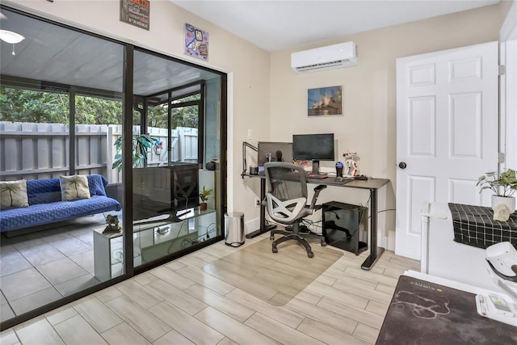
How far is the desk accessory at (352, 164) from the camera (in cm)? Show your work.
Edges: (351, 152), (351, 176)
True span ≈ 28.8 cm
Span in the image = 176 - 152 = 24 px
Focal length ≈ 280 px
Distance = focal length × true span / span in the image = 280 × 28.8 / 24 = 336.0 cm
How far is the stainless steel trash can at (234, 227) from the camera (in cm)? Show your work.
Edges: (234, 211), (235, 247)
True span ≈ 40.5 cm
Span in the image = √((235 - 234)² + (247 - 211)²) = 36 px
Distance = focal length × true span / span in the image = 280 × 40.5 / 36 = 315.0 cm
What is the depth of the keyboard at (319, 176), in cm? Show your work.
Edges: (307, 176), (328, 177)
True span ≈ 23.1 cm
Span in the image = √((328 - 307)² + (177 - 176)²) = 21 px
Distance = focal length × true span / span in the image = 280 × 23.1 / 21 = 308.0 cm
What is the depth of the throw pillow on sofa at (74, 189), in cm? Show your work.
Edges: (60, 187), (89, 187)
True span ≈ 22.3 cm
Span in the image = 89 - 60 = 29 px
Distance = focal length × true span / span in the image = 280 × 22.3 / 29 = 215.3 cm
